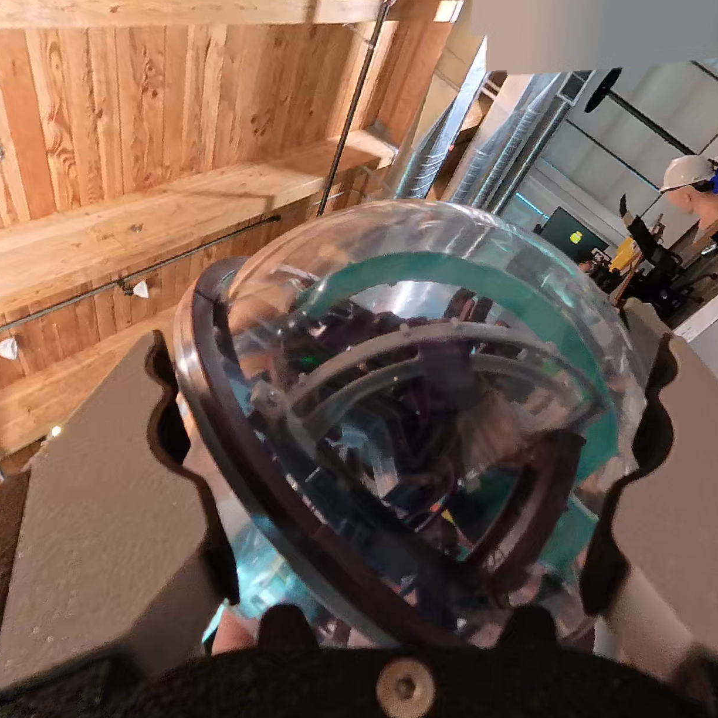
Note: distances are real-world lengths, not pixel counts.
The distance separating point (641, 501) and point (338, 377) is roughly 7.1 centimetres.
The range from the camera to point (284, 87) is 338.6 centimetres.
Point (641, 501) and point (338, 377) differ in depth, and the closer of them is point (641, 501).
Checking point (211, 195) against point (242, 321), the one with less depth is point (242, 321).
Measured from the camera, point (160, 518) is 7.6 centimetres away.
